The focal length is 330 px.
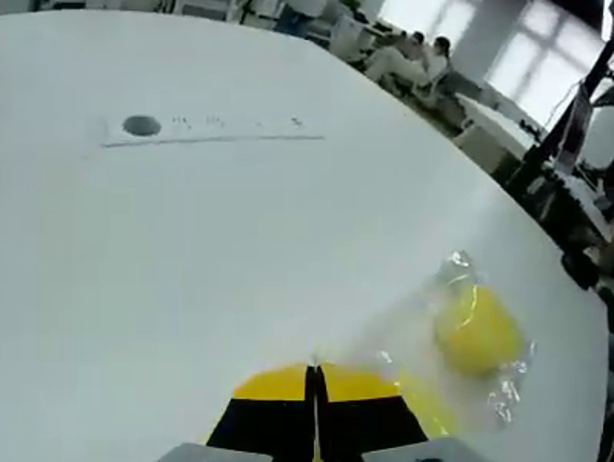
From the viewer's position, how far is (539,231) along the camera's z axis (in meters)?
0.578

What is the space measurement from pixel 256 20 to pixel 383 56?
5.312 feet

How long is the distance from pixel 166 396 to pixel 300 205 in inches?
8.20

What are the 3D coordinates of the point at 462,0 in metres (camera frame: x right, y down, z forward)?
(2.332, -3.425, 3.585)

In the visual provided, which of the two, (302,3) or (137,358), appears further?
(302,3)

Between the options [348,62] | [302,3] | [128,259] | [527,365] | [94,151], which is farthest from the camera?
[348,62]

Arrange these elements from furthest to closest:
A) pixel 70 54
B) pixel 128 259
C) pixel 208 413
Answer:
pixel 70 54, pixel 128 259, pixel 208 413

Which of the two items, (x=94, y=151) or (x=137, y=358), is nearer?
(x=137, y=358)

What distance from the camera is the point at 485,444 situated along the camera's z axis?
18.6 cm

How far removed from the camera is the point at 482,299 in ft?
0.804

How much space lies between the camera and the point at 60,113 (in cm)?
25.4

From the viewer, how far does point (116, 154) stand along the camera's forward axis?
251 millimetres

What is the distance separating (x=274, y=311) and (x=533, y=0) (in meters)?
5.312

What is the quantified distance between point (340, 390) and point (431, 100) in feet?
14.881

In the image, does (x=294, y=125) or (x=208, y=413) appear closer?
(x=208, y=413)

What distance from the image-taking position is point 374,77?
3.458 m

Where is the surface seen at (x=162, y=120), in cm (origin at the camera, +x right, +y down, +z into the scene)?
(-15.8, -11.7, 31.4)

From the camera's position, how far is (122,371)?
14.2 centimetres

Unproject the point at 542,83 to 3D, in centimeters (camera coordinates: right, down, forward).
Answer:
(321.0, -195.6, 325.1)

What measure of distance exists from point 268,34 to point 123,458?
0.992m

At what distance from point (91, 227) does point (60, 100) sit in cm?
20.1

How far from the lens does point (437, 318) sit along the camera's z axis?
0.267 meters

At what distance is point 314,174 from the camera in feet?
1.168
